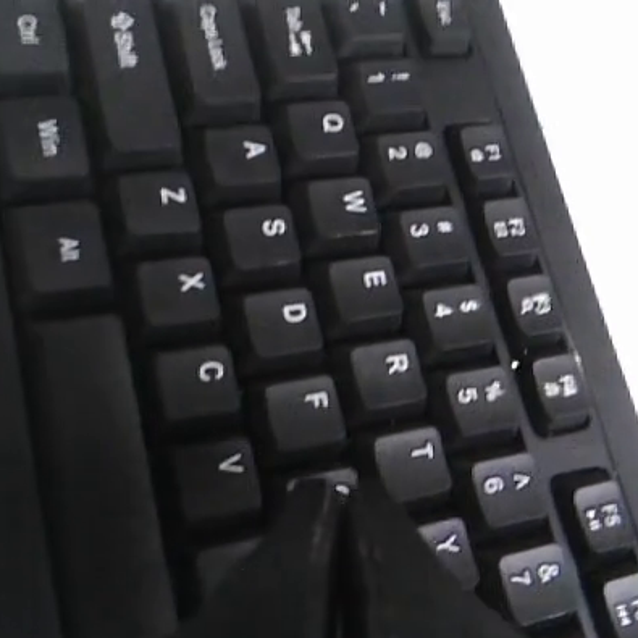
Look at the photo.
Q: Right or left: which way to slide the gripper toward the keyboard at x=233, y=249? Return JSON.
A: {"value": "left"}
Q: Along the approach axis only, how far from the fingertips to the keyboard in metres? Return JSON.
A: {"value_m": 0.058}
